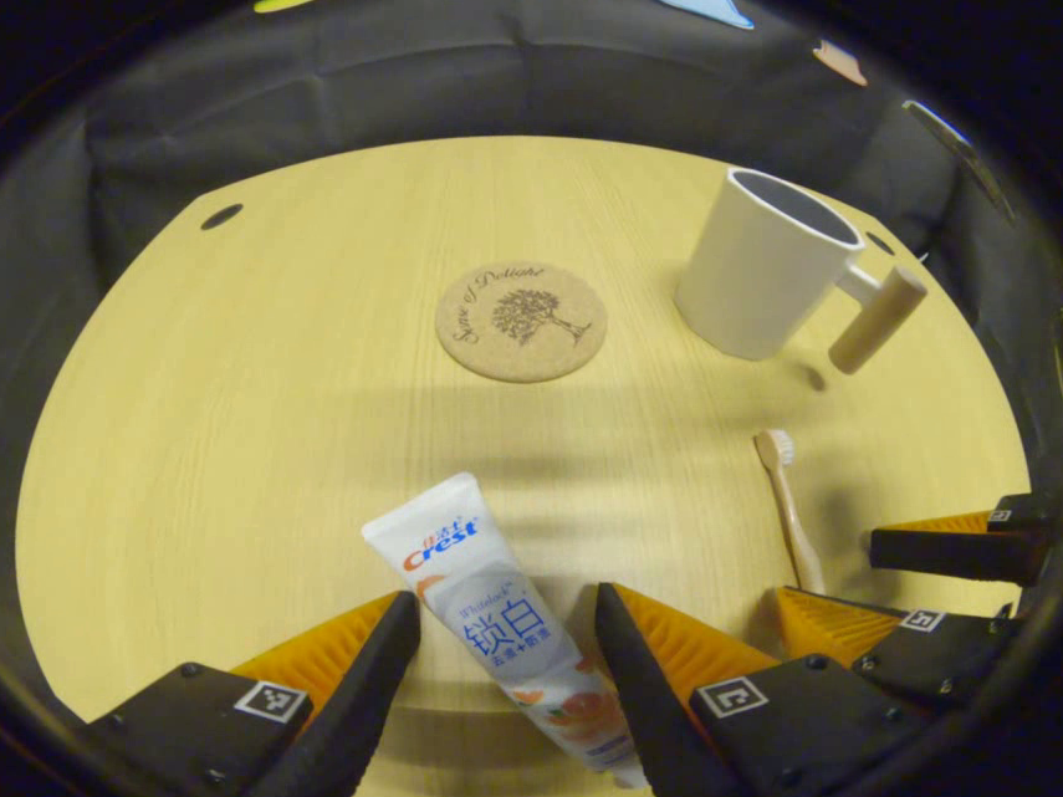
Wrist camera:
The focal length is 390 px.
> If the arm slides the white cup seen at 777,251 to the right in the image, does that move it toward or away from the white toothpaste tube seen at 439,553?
away from
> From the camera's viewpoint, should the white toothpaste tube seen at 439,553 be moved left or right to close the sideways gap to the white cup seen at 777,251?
right
